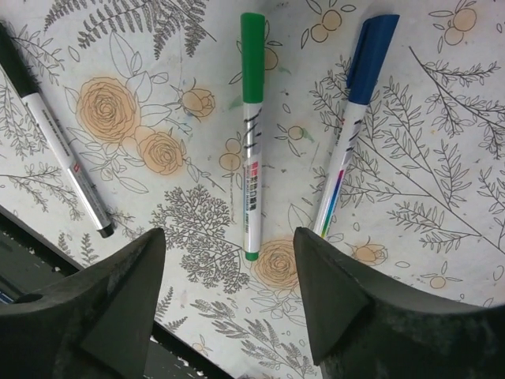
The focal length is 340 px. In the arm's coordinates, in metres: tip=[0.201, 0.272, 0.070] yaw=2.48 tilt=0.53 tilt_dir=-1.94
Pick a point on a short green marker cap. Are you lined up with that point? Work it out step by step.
Short green marker cap: at (251, 19)
Spot straight below the gripper: (246, 188)
Offset right in the picture: about 0.003 m
Offset up in the picture: about 0.089 m
Picture right, in the arm's axes = (cos(yaw), sin(yaw)) = (cos(2.48), sin(2.48)) = (-0.789, 0.614)
Picture up, in the arm's axes = (-sin(yaw), cos(yaw)) = (-0.614, -0.789)
Move = offset right * picture right + offset up * picture up = 0.003 * (-0.789, 0.614) + 0.089 * (-0.614, -0.789) = (-0.057, -0.068) m
Goal = tip + move = (0.201, 0.272) + (-0.057, -0.068) = (0.144, 0.204) m
Distance to move = sqrt((-0.057)^2 + (-0.068)^2) = 0.089 m
Lined up (within 0.02 m)? 0.089 >= 0.02, so no
